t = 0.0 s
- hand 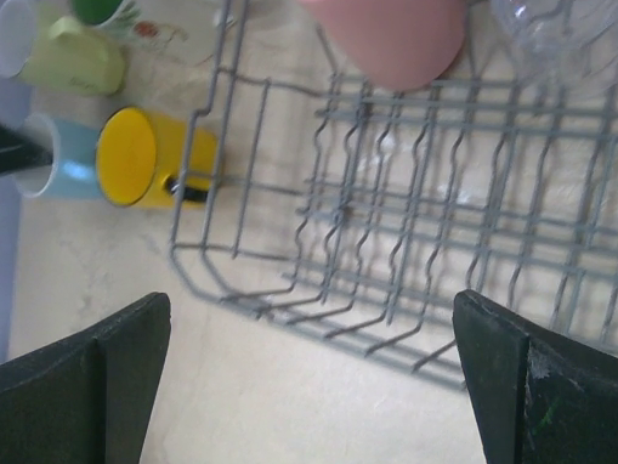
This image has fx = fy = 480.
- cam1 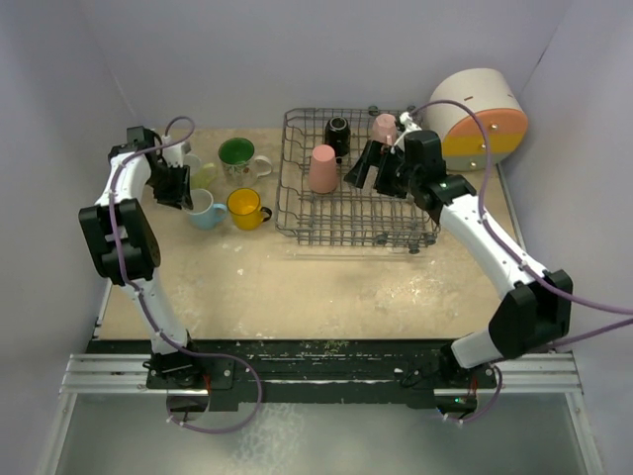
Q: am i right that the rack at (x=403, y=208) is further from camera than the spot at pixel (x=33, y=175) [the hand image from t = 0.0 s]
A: No
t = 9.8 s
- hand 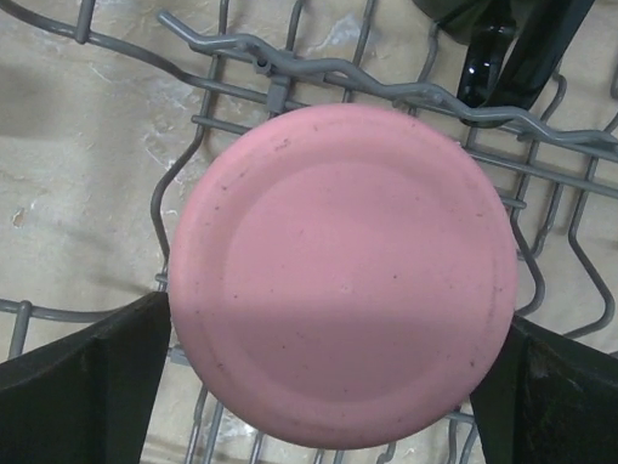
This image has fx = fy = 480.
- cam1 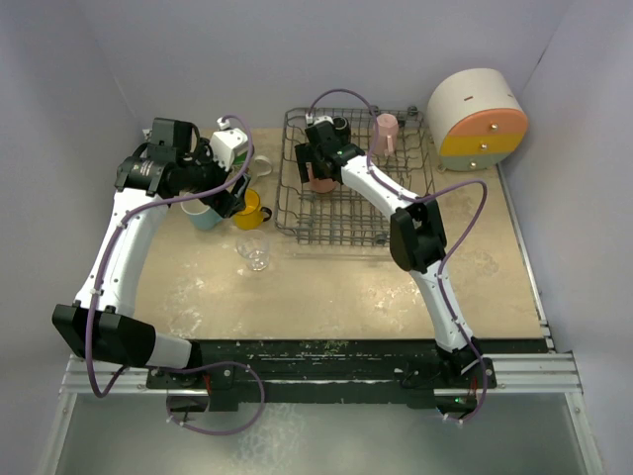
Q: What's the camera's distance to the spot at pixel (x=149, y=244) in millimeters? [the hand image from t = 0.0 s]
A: 532 mm
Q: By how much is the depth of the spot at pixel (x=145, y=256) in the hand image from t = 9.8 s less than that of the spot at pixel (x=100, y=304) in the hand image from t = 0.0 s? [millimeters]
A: 367 mm
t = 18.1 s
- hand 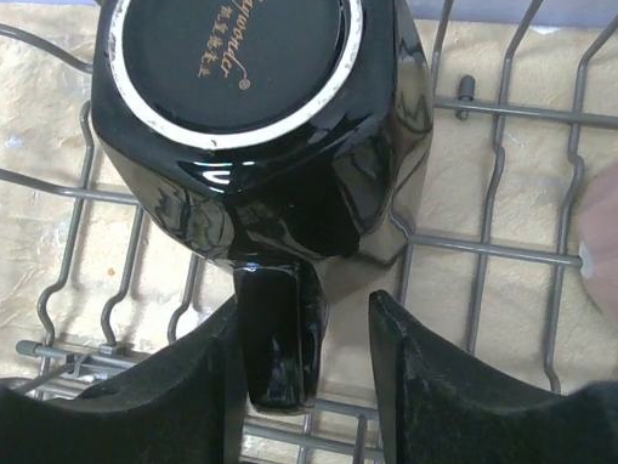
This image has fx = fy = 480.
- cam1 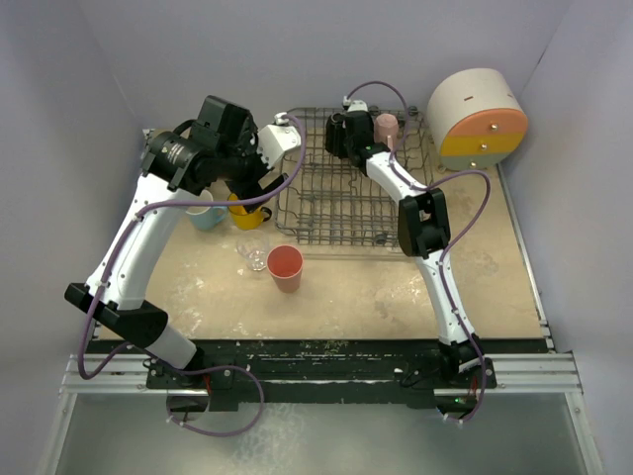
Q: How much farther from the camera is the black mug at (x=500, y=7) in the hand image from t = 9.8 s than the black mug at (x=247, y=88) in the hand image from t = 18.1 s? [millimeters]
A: 78 mm
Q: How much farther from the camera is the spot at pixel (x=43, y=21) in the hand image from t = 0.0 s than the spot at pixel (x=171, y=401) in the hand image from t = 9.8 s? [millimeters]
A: 245 mm
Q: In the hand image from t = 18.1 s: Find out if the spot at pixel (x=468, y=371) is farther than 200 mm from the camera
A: No
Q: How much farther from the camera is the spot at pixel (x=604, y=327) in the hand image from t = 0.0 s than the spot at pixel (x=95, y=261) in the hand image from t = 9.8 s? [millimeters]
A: 79 mm
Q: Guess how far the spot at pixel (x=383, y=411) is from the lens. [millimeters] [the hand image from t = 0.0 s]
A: 376 mm
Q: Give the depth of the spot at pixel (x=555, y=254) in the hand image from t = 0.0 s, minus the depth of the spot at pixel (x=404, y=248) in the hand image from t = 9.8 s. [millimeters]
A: 214 mm
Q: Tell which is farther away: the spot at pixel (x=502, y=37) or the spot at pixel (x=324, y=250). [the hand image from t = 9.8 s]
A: The spot at pixel (x=502, y=37)
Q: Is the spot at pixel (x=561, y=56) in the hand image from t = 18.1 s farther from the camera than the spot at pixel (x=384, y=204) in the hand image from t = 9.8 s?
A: Yes
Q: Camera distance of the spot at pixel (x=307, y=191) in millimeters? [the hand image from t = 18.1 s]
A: 89 mm
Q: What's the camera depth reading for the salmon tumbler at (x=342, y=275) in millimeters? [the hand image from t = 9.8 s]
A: 97 mm
